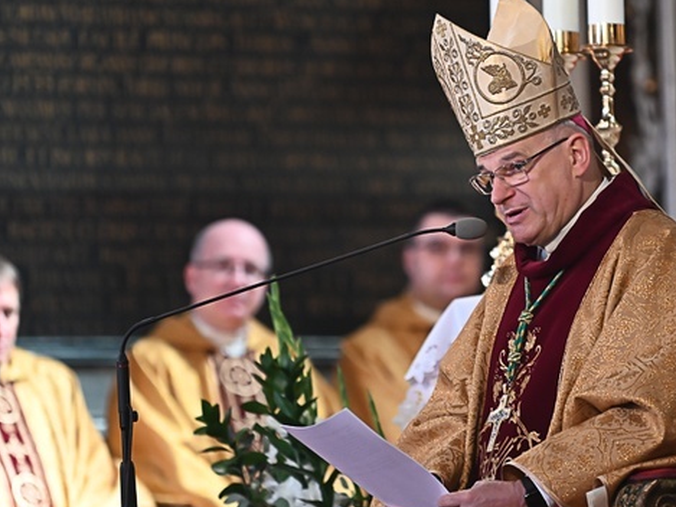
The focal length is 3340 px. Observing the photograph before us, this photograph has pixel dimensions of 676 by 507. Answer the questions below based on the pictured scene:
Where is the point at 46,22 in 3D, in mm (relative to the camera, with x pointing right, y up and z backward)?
(-1355, 1077, -15577)

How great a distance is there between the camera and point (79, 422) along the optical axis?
46.3 ft

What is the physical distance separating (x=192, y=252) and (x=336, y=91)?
124 centimetres

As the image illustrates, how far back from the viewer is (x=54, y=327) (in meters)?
15.3

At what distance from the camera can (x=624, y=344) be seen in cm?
641

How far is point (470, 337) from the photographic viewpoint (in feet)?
24.6

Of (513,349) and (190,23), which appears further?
(190,23)

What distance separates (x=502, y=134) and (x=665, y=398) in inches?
40.8

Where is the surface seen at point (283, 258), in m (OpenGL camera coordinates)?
(-0.26, -0.02, -15.85)

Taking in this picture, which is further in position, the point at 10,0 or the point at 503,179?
the point at 10,0

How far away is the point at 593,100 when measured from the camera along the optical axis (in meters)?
15.9

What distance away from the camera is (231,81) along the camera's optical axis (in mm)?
16027

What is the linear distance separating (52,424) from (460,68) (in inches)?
271

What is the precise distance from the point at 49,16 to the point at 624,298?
930cm

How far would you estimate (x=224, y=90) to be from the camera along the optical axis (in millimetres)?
16013

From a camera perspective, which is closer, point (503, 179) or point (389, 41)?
point (503, 179)

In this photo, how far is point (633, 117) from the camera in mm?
16153

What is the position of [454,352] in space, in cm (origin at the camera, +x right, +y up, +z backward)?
(26, -22, -753)

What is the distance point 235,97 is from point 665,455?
10.0m

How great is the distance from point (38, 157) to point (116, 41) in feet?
2.37

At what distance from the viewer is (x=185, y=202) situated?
51.8ft
